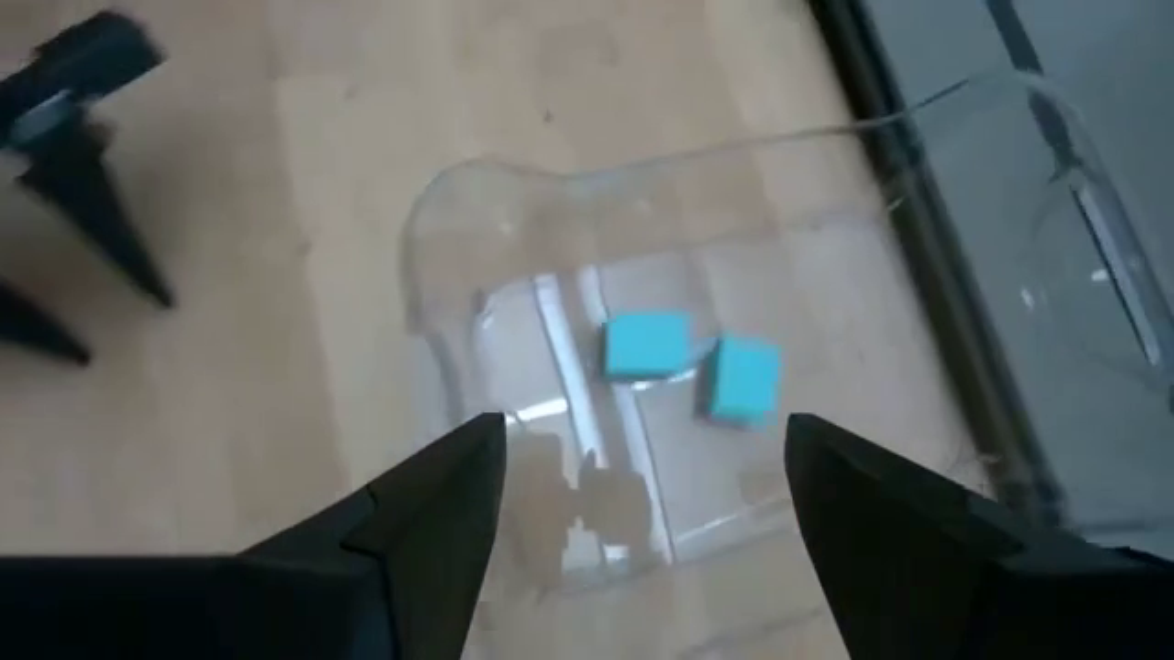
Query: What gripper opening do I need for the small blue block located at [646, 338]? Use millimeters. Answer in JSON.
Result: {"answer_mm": 39}
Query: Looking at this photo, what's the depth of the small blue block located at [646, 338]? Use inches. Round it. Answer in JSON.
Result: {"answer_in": 11}
